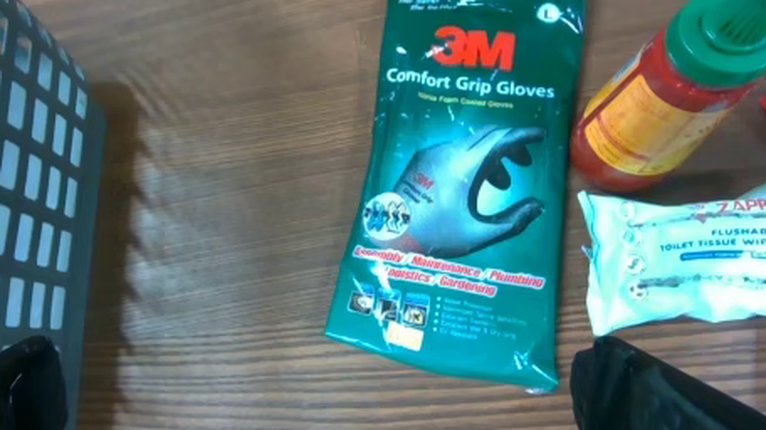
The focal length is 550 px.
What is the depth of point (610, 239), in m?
0.314
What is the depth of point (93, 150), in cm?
40.5
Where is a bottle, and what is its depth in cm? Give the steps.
Position in the image: (659, 106)
Opposite edges: (653, 38), (726, 111)
Apparent span = √((726 - 653)² + (111 - 38)²) = 103 px
Real span ≈ 4.6 cm
Depth = focal length × real span / apparent span = 550 × 4.6 / 103 = 24.6 cm
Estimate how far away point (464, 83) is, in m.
0.375
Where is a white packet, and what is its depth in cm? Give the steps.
Position in the image: (713, 261)
Opposite edges: (707, 201), (716, 320)
Apparent span = √((716 - 707)² + (320 - 201)²) = 119 px
Real span ≈ 6.6 cm
Depth = focal length × real span / apparent span = 550 × 6.6 / 119 = 30.5 cm
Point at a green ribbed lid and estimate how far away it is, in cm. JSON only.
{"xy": [726, 36], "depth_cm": 21.2}
